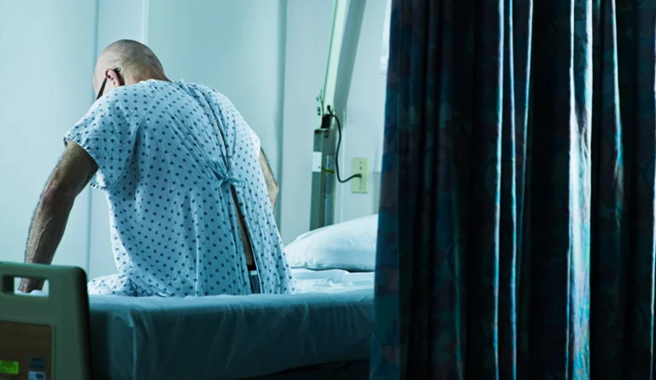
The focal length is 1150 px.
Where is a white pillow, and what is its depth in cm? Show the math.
Position in the image: (336, 247)
Edges: (287, 256), (375, 239)
Apparent span = √((375 − 287)² + (256 − 239)²) = 90 px
True span ≈ 32.5 cm
Depth = focal length × true span / apparent span = 1150 × 32.5 / 90 = 415.3 cm
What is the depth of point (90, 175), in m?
2.98
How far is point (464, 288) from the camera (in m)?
2.51
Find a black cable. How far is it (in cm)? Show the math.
Position in the image: (337, 152)
Edges: (329, 107), (346, 182)
Apparent span = √((346 − 329)² + (182 − 107)²) = 77 px
True span ≈ 31.5 cm
Depth = focal length × true span / apparent span = 1150 × 31.5 / 77 = 470.5 cm
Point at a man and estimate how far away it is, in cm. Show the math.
Position in the image: (166, 186)
Edges: (95, 71), (254, 291)
Apparent span = √((254 − 95)² + (291 − 71)²) = 271 px
True span ≈ 73.8 cm
Depth = focal length × true span / apparent span = 1150 × 73.8 / 271 = 313.2 cm
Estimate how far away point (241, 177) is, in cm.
329.1
